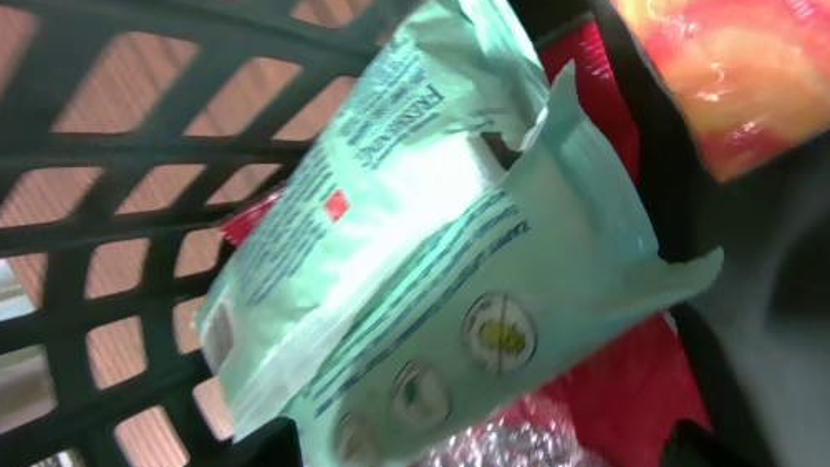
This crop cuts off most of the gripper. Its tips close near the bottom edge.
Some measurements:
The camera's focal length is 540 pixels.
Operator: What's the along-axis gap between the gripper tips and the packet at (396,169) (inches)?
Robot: 1.0 inches in the pointing direction.
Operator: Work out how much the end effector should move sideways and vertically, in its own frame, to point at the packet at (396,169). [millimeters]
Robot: Go 14 millimeters left and 44 millimeters up.
